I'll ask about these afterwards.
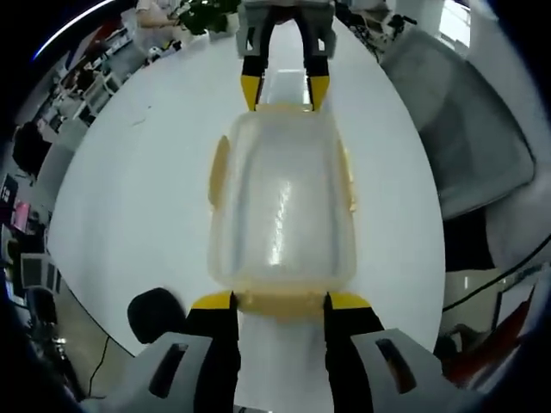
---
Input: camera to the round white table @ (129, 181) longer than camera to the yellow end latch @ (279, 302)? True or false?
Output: True
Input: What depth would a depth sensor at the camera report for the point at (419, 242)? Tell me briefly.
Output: The depth is 17.0 cm.
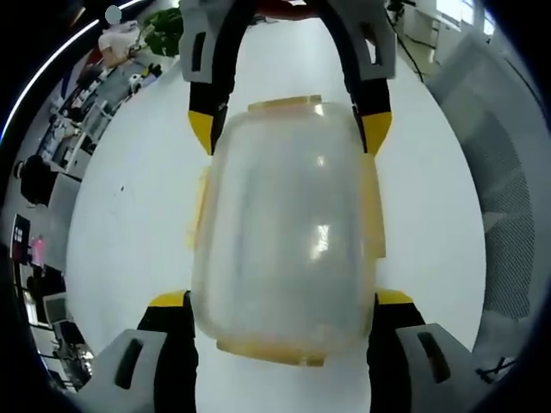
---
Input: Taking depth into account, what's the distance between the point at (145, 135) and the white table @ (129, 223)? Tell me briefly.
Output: Best guess: 22.3 cm.
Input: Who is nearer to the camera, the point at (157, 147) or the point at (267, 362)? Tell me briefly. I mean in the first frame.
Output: That would be the point at (267, 362).
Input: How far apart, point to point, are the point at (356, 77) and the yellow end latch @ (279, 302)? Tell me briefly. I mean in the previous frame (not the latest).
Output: About 41.8 cm.
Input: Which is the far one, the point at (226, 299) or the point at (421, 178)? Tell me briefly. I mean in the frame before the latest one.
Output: The point at (421, 178) is more distant.
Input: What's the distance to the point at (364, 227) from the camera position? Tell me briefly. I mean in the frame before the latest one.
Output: I'd estimate 18.4 cm.
